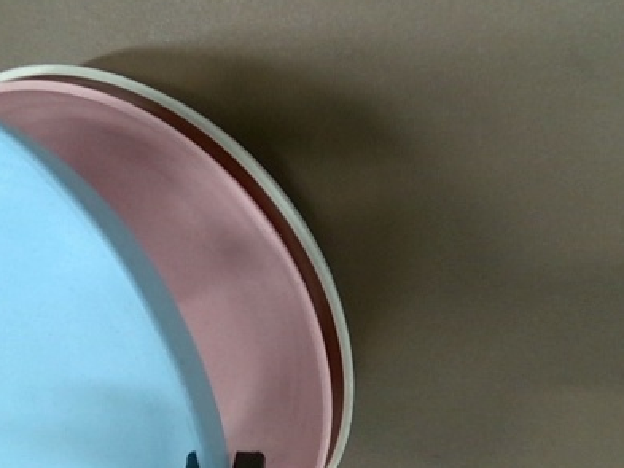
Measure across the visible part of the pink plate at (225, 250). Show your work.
Physical span ≈ 14.9 cm
Edges: (64, 79), (342, 445)
Span in pixels = √((342 − 64)² + (445 − 79)²) = 460 px
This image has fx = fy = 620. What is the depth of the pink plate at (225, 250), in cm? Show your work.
Depth = focal length × physical span ÷ span in pixels = 620 × 14.9 ÷ 460 = 20.1 cm
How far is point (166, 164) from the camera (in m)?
0.197
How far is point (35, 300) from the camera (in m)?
0.195
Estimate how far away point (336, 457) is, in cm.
20.4
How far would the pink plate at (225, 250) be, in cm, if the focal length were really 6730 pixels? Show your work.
Depth = focal length × physical span ÷ span in pixels = 6730 × 14.9 ÷ 460 = 218.0 cm
